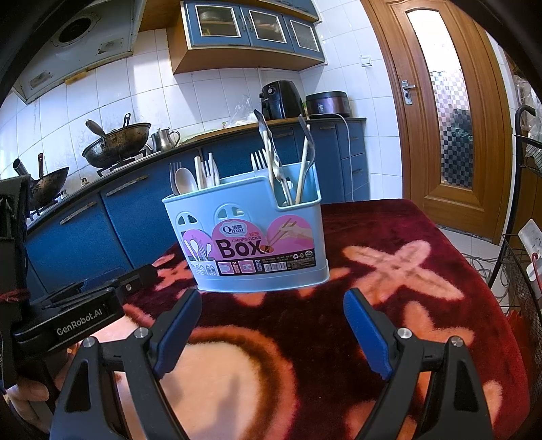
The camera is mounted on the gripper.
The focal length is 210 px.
* **measured depth of point (150, 85):** 80.6 centimetres
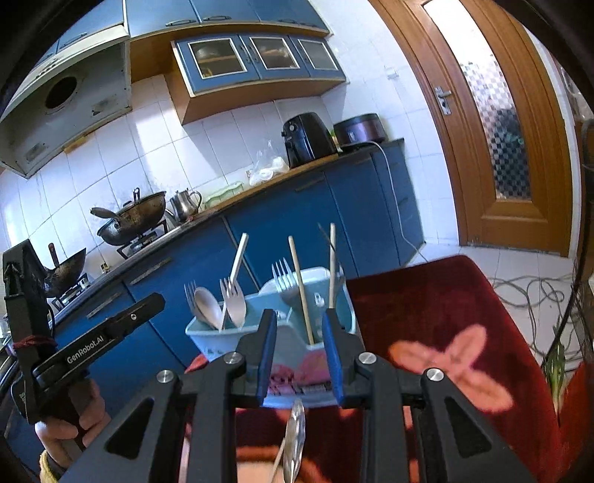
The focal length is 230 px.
* **measured depth of point (178, 146):** 98.5 centimetres
